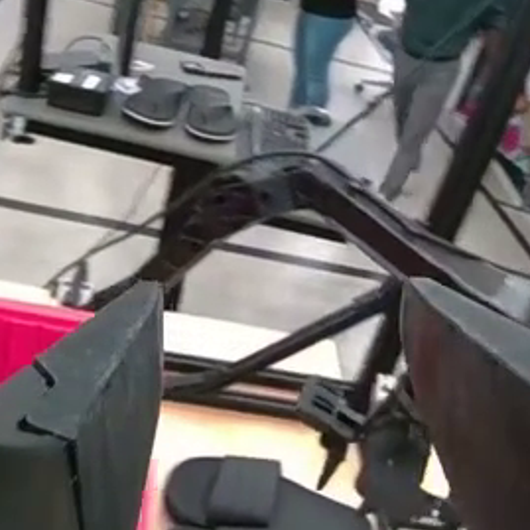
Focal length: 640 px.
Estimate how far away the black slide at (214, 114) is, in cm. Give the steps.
True size ~ 10.6 cm
Opposite edges: (186, 114), (235, 114)
Size in the image = 235 - 186 = 49 px
Distance from the camera = focal length * true size / size in the image = 640 * 10.6 / 49 = 138.4 cm
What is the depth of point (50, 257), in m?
2.43
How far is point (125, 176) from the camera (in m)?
3.08
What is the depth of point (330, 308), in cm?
260.7
